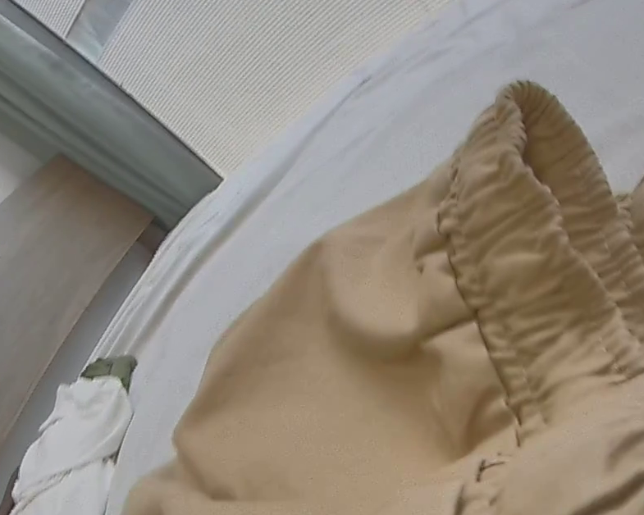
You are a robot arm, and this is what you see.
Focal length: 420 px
Query: So how far is the surface at (180,95) from the surface at (310,189)?
Result: About 106.1 centimeters
Query: So how far is the surface at (262,473) from the surface at (96,220)?
Result: About 137.3 centimeters
Query: So how far is the surface at (72,344) from the surface at (206,332)?
Result: About 89.0 centimeters
Query: Determine the additional camera distance of the surface at (206,332) over the surface at (262,473).
Result: About 28.0 centimeters
Query: Distance from camera: which is greater, the surface at (394,124) or the surface at (96,220)?
Result: The surface at (96,220)
Query: the depth at the surface at (180,95)?
Result: About 132.8 centimeters
Query: Which is at a greater distance from the camera, the surface at (310,189) or the surface at (72,344)?
Result: The surface at (72,344)
